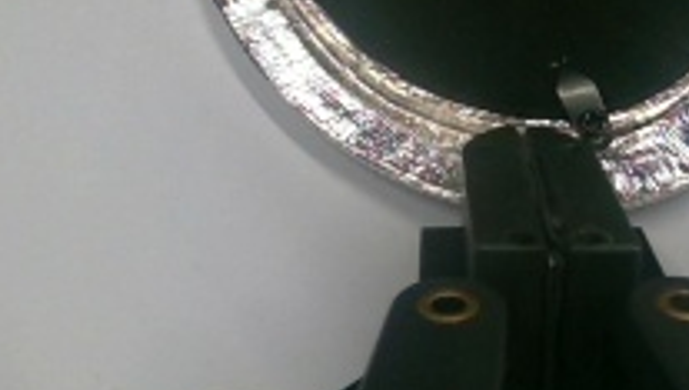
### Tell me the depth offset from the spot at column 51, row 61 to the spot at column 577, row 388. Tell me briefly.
Looks like -6.1 cm.

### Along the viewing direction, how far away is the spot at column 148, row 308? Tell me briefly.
That's 11.4 cm.

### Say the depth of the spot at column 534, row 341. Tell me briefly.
About 7.4 cm from the camera.

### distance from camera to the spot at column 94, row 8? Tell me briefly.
Roughly 14.0 cm.

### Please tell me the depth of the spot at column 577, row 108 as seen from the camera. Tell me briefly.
About 9.9 cm.

